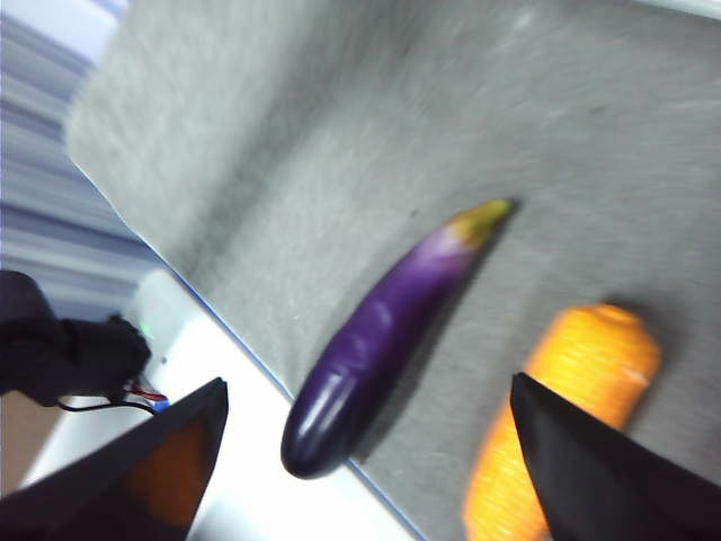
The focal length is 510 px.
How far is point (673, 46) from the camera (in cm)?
26.8
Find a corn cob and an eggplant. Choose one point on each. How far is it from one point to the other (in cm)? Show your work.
Corn cob: at (594, 366), depth ≈ 22.5 cm
Eggplant: at (383, 344), depth ≈ 28.6 cm
Offset in the image plane ≈ 9.1 cm
Depth offset = 28.6 − 22.5 = 6.1 cm
Total distance = √(offset in the image plane² + depth offset²) = √(9.1² + 6.1²) = 11.0 cm
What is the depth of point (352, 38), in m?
0.396
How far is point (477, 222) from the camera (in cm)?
28.8
